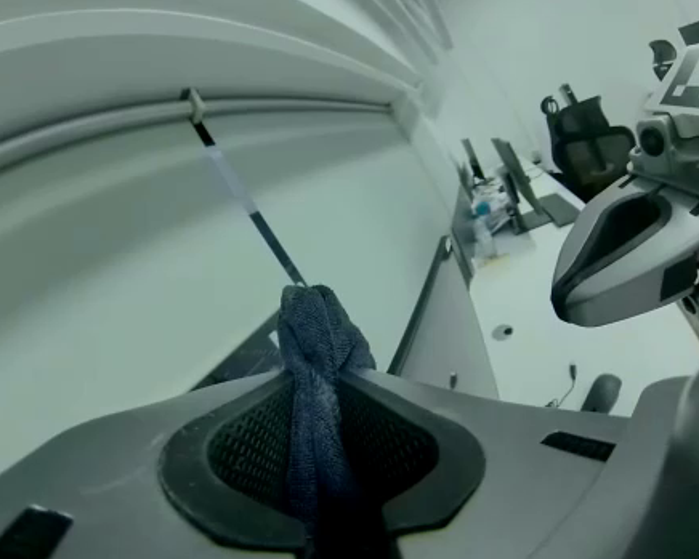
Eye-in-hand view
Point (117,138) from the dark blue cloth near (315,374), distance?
I'd say 64.6 centimeters.
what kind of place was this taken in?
an office or lab with white desks
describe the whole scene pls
A gripper at the bottom of the frame has a bunched dark blue cloth in its jaws, facing a large pale panel with a dark-and-white strip running down it. On the right there's a white desk with monitors and assorted items, and black mesh office chairs behind it. Part of another grey and black robot arm comes in from the right edge.
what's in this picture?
A wrist-camera view of a gripper holding a dark blue cloth in front of a pale surface, with office desks and chairs off to the right.
